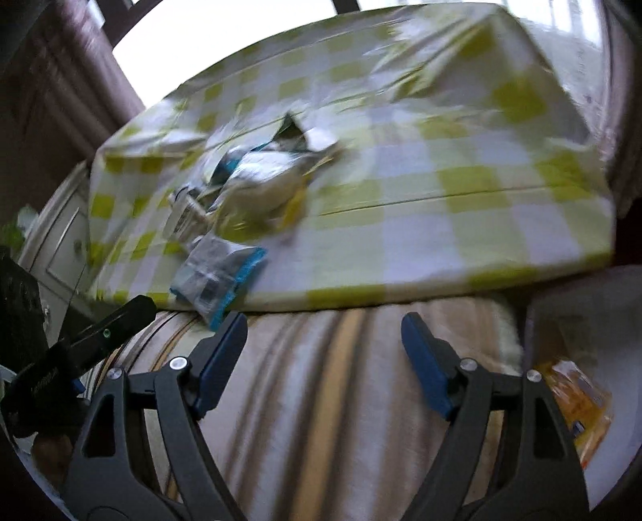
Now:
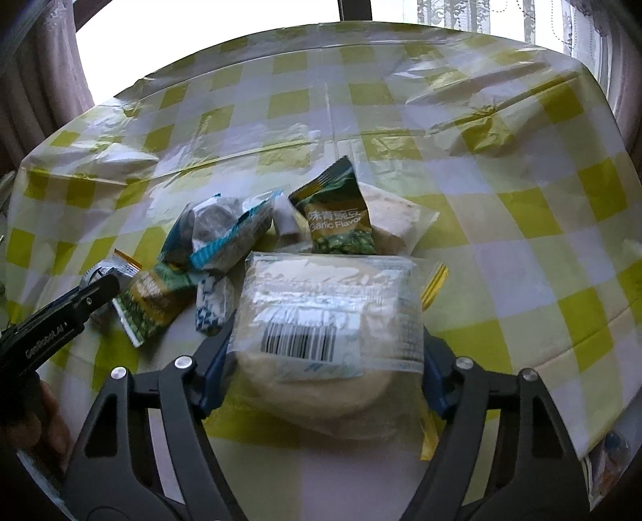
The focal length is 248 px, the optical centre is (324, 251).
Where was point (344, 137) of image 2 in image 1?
[324, 104]
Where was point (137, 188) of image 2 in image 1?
[195, 156]
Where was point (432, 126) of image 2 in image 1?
[382, 86]
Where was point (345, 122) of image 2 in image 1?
[325, 95]
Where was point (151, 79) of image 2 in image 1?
[191, 83]
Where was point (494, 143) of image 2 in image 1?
[423, 87]
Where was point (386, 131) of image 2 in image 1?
[352, 96]
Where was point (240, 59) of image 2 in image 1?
[257, 60]
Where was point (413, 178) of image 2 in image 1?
[355, 121]
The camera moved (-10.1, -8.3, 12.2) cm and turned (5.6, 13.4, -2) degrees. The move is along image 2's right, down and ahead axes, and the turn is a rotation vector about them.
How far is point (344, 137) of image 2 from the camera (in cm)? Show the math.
In image 1: (324, 104)
Lens distortion: too large to triangulate
Depth by eye ≈ 24.8 cm
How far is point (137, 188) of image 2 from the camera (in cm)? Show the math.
In image 1: (195, 156)
Lens distortion: too large to triangulate
Depth by eye ≈ 26.5 cm
